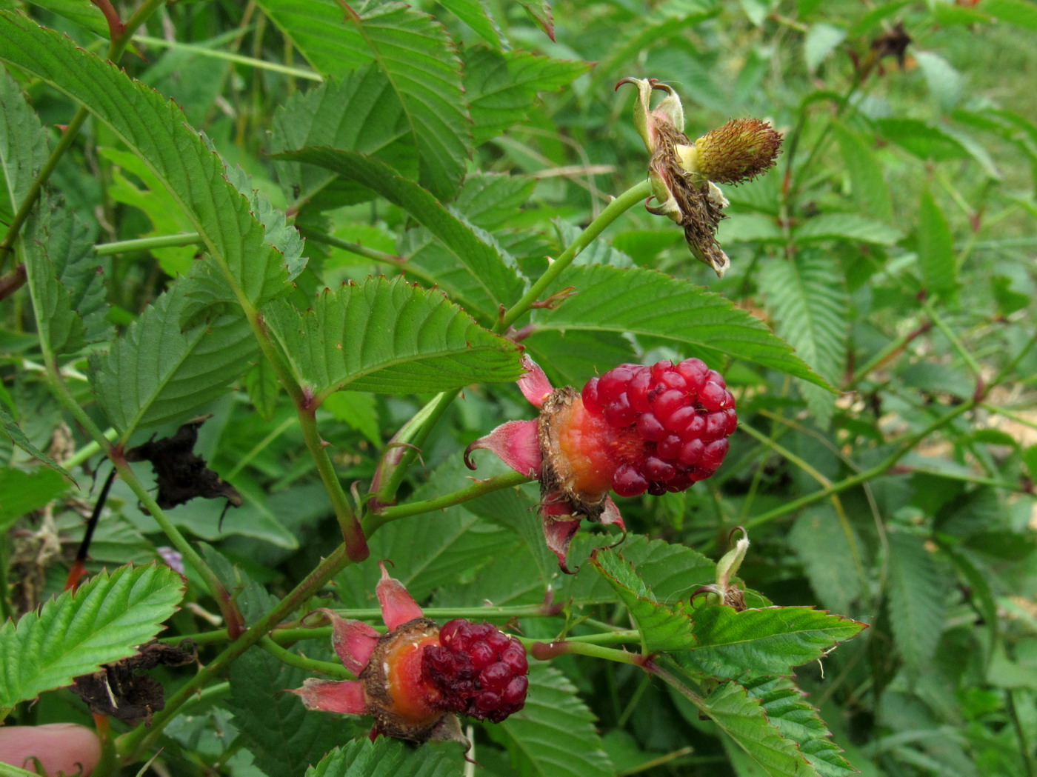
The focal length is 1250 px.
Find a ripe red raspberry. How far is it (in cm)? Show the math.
Pixel: (641, 429)
Opposite edges: (549, 456), (732, 404)
Apparent size = √((732 − 549)² + (456 − 404)²) = 190 px
Physical size ≈ 2.4 cm
Depth = focal length × physical size ÷ apparent size = 1250 × 2.4 ÷ 190 = 15.8 cm
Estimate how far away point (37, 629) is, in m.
0.164
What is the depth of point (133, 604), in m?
0.165
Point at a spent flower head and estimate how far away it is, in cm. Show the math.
Pixel: (697, 165)
Opposite edges: (655, 80), (730, 263)
Apparent size = √((730 − 655)² + (263 − 80)²) = 198 px
Physical size ≈ 2.6 cm
Depth = focal length × physical size ÷ apparent size = 1250 × 2.6 ÷ 198 = 16.4 cm
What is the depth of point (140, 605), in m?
0.164
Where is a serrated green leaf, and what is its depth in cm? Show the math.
Pixel: (669, 316)
Opposite edges: (557, 285), (824, 381)
Apparent size = √((824 − 557)² + (381 − 285)²) = 284 px
Physical size ≈ 4.1 cm
Depth = focal length × physical size ÷ apparent size = 1250 × 4.1 ÷ 284 = 18.0 cm
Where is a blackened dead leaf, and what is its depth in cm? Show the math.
Pixel: (131, 683)
Opposite edges: (87, 706), (196, 649)
Apparent size = √((196 − 87)² + (706 − 649)²) = 123 px
Physical size ≈ 1.7 cm
Depth = focal length × physical size ÷ apparent size = 1250 × 1.7 ÷ 123 = 17.3 cm
